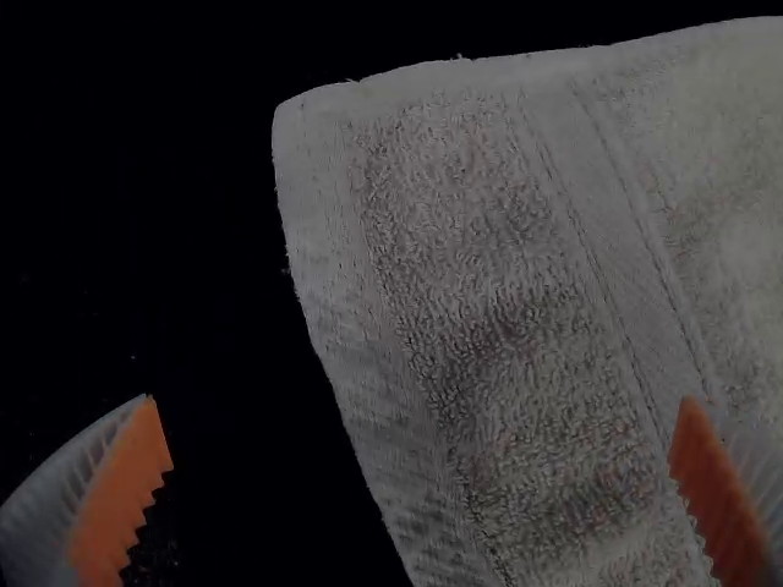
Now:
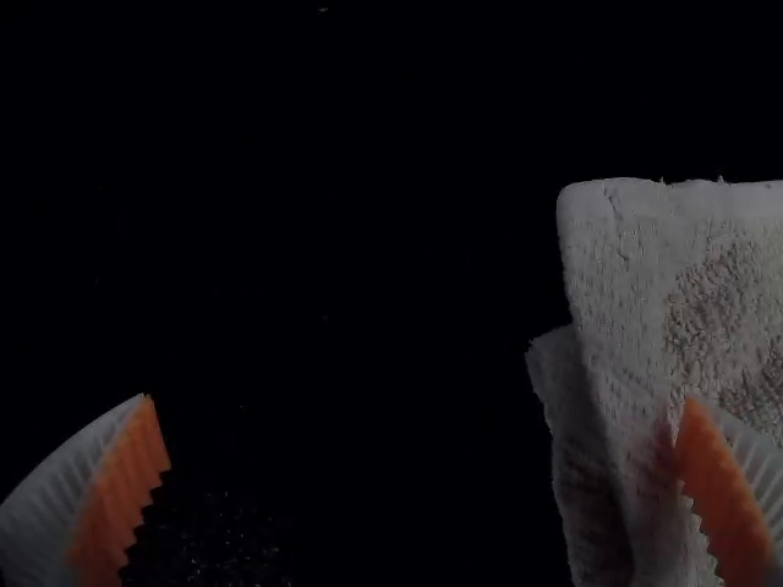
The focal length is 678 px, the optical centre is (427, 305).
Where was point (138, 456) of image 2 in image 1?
on the gripper
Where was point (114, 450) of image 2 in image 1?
on the gripper
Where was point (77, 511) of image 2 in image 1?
on the gripper
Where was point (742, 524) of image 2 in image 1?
on the gripper
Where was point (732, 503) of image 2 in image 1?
on the gripper
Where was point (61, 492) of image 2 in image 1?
on the gripper
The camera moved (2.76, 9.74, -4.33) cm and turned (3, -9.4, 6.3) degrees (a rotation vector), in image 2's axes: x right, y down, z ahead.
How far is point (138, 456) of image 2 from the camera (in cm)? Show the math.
Match in image 1: it moves with the camera, so can't triangulate
Depth by eye ≈ 11.7 cm
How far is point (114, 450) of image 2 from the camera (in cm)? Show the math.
Match in image 1: it moves with the camera, so can't triangulate
Depth by eye ≈ 10.8 cm
